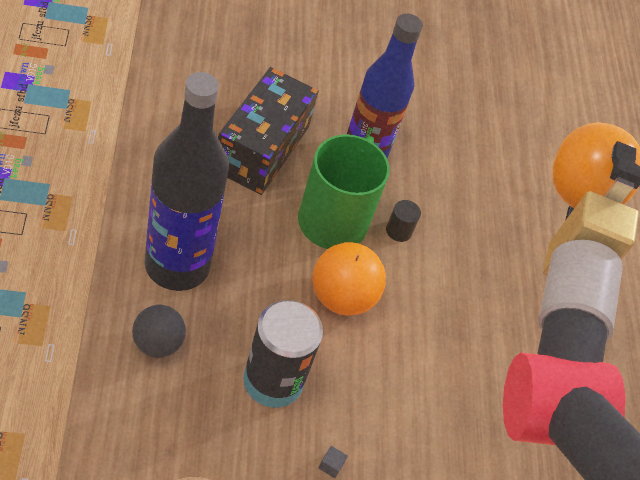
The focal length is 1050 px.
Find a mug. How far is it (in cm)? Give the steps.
Position in the image: (334, 206)
Endpoints: (307, 180), (378, 201)
Apparent size = √((378 − 307)² + (201 − 180)²) = 74 px
True size ≈ 8.5 cm
Depth = focal length × true size / apparent size = 1050 × 8.5 / 74 = 120.6 cm
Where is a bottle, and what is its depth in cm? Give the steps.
Position in the image: (187, 192)
Endpoints: (152, 175), (224, 187)
Apparent size = √((224 − 152)² + (187 − 175)²) = 73 px
True size ≈ 7.3 cm
Depth = focal length × true size / apparent size = 1050 × 7.3 / 73 = 105.0 cm
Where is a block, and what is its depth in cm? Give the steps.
Position in the image: (333, 461)
Endpoints: (326, 472), (339, 451)
Apparent size = √((339 − 326)² + (472 − 451)²) = 25 px
True size ≈ 2.6 cm
Depth = focal length × true size / apparent size = 1050 × 2.6 / 25 = 109.2 cm
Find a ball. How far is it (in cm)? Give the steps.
Position in the image: (159, 331)
Endpoints: (132, 331), (185, 331)
Apparent size = 185 − 132 = 53 px
True size ≈ 5.5 cm
Depth = focal length × true size / apparent size = 1050 × 5.5 / 53 = 109.0 cm
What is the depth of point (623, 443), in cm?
70.0
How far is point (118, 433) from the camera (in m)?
1.08
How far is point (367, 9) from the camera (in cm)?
151.2
